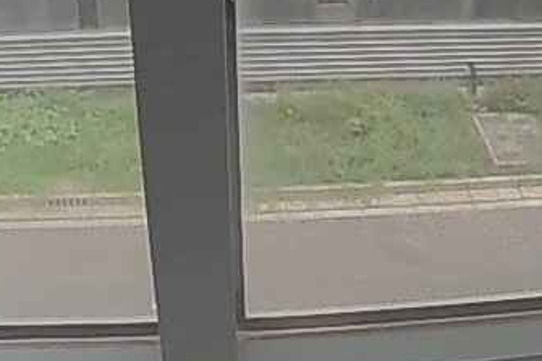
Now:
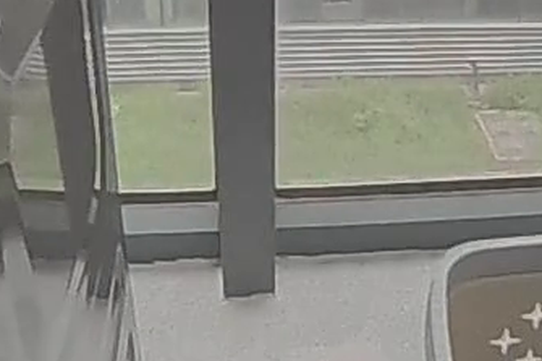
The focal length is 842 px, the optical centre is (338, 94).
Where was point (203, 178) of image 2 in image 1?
[141, 307]
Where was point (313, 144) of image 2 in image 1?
[291, 265]
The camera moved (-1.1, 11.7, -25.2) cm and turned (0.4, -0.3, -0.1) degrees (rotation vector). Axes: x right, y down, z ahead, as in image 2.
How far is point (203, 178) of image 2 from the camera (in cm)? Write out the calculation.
Match in image 1: (141, 307)
Lens distortion: too large to triangulate
Depth by eye: about 109.1 cm
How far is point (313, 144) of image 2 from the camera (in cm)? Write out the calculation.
Match in image 1: (291, 265)
Lens distortion: small
Corrected for the turn = (291, 265) rotated by (-0.4, 0.3, 0.1) degrees = (295, 271)
Disparity in y = 271 - 144 = 127 px
Pixels from centre = 271 - 94 = 177 px
Depth = (focal length * move down - pixels from centre * move ahead) / disparity = (842 * 11.7 - 177 * (-25.2)) / 127 = (9851.4 - (-4460.4)) / 127 = 14311.8 / 127 = 112.7 cm
